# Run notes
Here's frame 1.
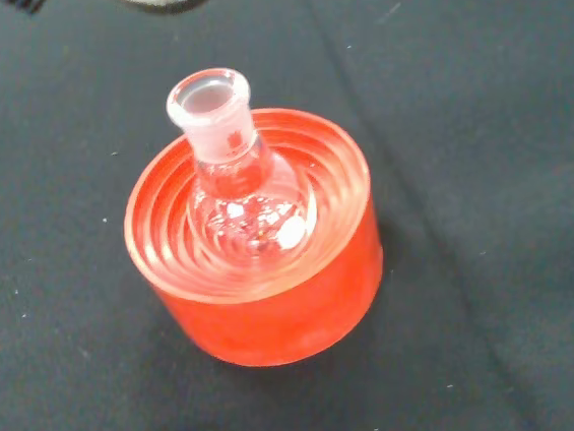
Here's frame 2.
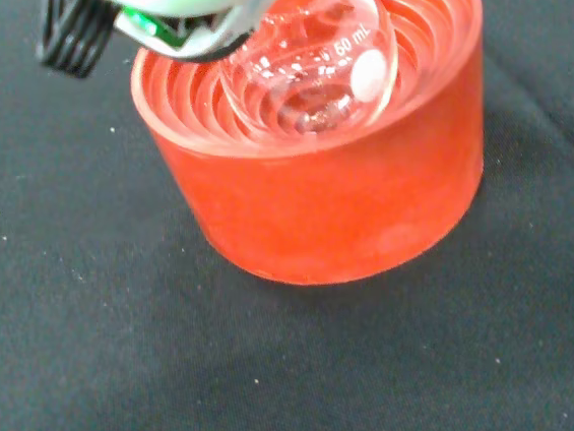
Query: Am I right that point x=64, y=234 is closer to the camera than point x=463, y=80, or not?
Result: No
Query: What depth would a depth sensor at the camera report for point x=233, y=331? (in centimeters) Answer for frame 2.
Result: 17.0 cm
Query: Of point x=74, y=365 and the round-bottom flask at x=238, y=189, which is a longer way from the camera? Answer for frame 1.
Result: Point x=74, y=365
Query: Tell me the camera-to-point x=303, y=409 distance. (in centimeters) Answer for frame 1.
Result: 22.8 cm
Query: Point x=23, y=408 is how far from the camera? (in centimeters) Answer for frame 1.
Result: 25.3 cm
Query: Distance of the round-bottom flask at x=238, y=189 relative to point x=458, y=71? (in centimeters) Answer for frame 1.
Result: 16.7 cm
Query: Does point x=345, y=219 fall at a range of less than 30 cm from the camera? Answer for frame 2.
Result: Yes
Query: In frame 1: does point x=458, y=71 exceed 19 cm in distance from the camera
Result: Yes
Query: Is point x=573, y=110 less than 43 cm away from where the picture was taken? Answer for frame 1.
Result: Yes
